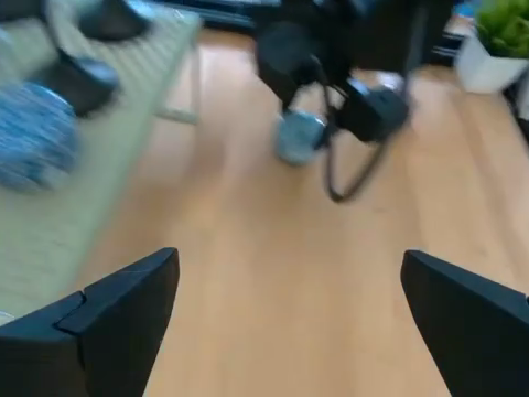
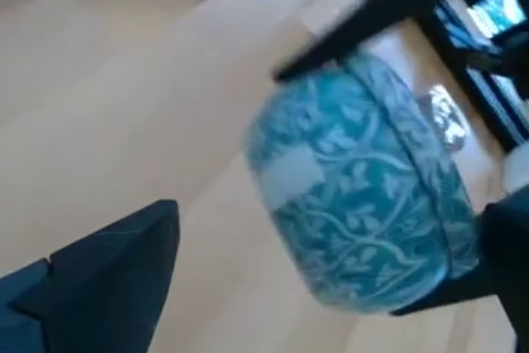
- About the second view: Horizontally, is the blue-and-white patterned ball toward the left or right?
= right
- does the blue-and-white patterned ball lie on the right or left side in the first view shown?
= left
